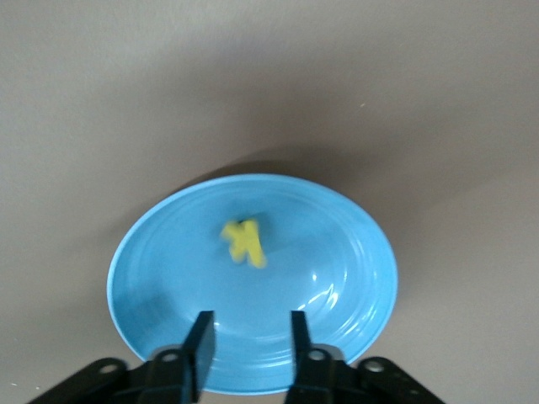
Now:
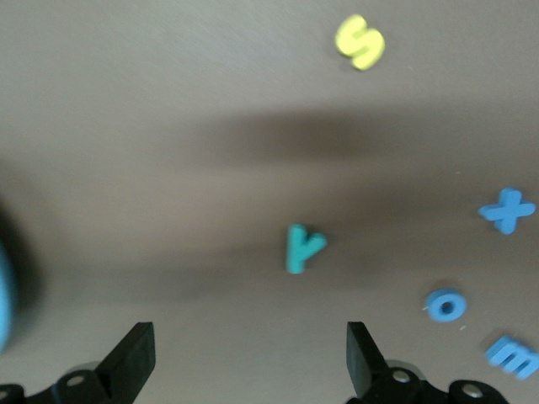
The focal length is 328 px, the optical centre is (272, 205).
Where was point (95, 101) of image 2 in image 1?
[463, 63]
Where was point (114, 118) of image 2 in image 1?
[481, 74]
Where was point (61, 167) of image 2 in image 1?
[420, 144]
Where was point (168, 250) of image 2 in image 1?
[514, 192]
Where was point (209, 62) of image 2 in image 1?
out of view
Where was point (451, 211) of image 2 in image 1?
out of view
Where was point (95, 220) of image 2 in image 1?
[448, 186]
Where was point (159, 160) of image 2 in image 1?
[520, 103]
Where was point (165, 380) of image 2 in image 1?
[492, 319]
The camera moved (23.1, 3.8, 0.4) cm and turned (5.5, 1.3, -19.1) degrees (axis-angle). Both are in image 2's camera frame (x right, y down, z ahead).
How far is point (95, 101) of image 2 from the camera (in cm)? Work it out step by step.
Same point in image 1: (463, 63)
Lens distortion: small
With the camera's turn undone = (463, 63) rotated by (-5.5, -1.3, 19.1) degrees = (478, 165)
Shift in x = 478 − 95 = 383 px
Pixels from centre = 478 − 272 = 206 px
Depth = (focal length × move right − pixels from centre × move ahead) ÷ shift = (328 × 23.1 − 206 × 0.4) ÷ 383 = (7576.8 − 82.4) ÷ 383 = 7494.4 ÷ 383 = 19.6 cm
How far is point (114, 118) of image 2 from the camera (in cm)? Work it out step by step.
Same point in image 1: (481, 74)
Lens distortion: small
With the camera's turn undone = (481, 74) rotated by (-5.5, -1.3, 19.1) degrees = (491, 181)
Shift in x = 491 − 114 = 377 px
Pixels from centre = 491 − 272 = 219 px
Depth = (focal length × move right − pixels from centre × move ahead) ÷ shift = (328 × 23.1 − 219 × 0.4) ÷ 377 = (7576.8 − 87.6) ÷ 377 = 7489.2 ÷ 377 = 19.9 cm
